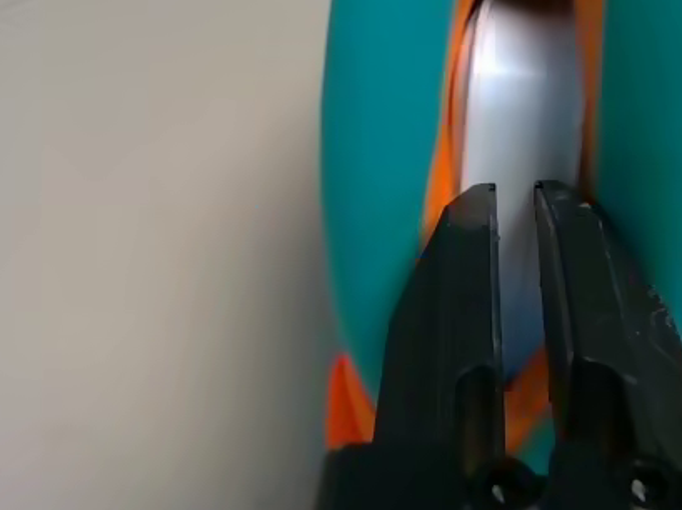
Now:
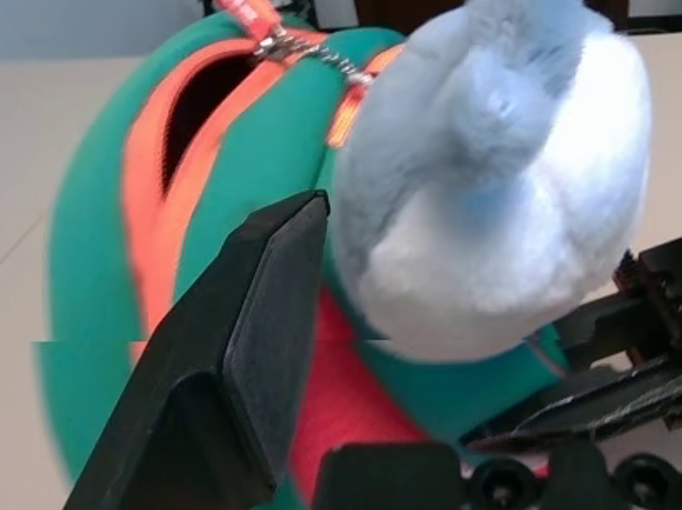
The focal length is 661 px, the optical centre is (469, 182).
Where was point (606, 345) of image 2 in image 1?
out of view
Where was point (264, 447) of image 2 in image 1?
on the gripper
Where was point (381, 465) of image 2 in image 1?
on the gripper
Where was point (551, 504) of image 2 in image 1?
on the gripper
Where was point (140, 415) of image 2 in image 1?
on the gripper
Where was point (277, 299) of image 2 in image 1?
on the gripper
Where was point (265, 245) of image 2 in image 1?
on the gripper
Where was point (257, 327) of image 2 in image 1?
on the gripper
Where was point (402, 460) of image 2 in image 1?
on the gripper
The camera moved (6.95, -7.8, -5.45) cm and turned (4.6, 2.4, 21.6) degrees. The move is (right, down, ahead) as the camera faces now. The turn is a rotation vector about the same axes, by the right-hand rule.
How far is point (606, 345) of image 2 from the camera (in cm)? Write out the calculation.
In image 1: out of view, so can't triangulate
Depth by eye ~ 21.8 cm
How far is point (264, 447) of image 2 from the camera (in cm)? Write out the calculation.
In image 1: it moves with the camera, so can't triangulate
Depth by eye ~ 8.3 cm
